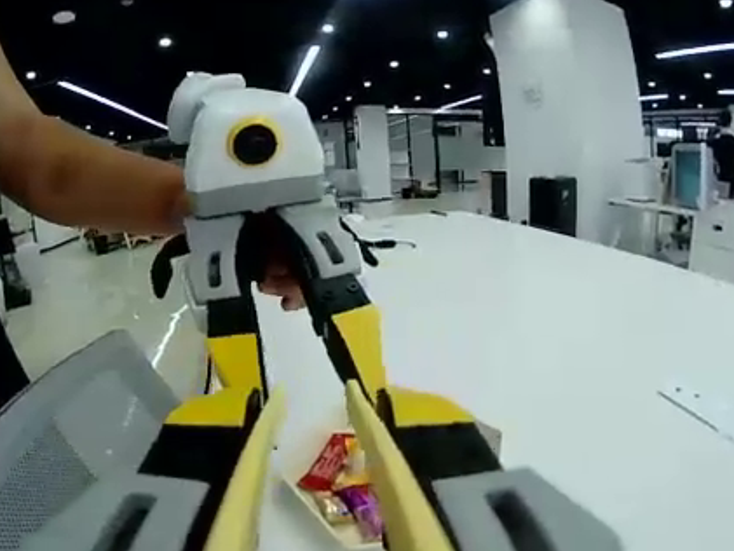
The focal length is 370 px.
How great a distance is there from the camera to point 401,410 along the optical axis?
97 millimetres

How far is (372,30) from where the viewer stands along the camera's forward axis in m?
3.466

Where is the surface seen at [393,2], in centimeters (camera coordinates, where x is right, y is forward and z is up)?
(33.9, 283.0, 259.8)

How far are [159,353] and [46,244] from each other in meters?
4.242

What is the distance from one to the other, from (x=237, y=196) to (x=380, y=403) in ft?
0.440

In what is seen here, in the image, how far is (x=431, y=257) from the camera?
113.4cm

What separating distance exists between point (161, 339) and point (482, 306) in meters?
2.401

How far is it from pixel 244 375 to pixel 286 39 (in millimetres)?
4453

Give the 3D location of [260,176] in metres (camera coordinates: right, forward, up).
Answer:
(-0.055, 0.181, 0.051)

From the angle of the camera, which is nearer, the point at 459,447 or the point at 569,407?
the point at 459,447

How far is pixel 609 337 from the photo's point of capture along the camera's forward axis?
54.7 centimetres

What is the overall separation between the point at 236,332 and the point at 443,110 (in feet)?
19.296

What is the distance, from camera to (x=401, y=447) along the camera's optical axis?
0.081 m

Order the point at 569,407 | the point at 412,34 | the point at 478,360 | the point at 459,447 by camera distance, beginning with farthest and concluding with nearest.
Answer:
the point at 412,34
the point at 478,360
the point at 569,407
the point at 459,447

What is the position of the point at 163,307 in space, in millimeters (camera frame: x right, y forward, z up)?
(-1805, 2926, -333)

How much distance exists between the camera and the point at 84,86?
11.188 feet

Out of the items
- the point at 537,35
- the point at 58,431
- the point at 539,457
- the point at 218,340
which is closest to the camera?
the point at 218,340

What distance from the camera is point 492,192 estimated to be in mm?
3752

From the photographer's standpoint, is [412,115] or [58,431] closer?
[58,431]

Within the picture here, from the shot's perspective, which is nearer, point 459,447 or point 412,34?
point 459,447

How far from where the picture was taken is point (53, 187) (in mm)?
241

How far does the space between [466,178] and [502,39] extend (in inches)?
109.03

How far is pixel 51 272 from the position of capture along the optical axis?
12.551 ft
